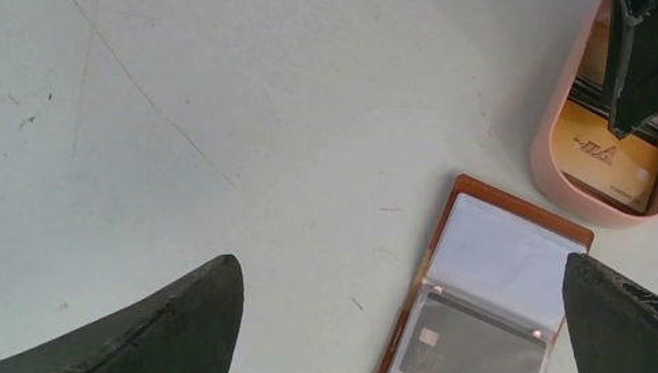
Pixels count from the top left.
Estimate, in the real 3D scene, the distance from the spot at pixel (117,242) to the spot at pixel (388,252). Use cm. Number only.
17.0
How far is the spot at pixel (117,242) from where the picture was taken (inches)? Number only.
15.0
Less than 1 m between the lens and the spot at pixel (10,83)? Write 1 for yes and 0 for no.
1
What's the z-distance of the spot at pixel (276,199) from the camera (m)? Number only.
0.395
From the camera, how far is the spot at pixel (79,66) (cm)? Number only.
41.4
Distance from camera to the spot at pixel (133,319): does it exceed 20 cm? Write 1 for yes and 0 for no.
0
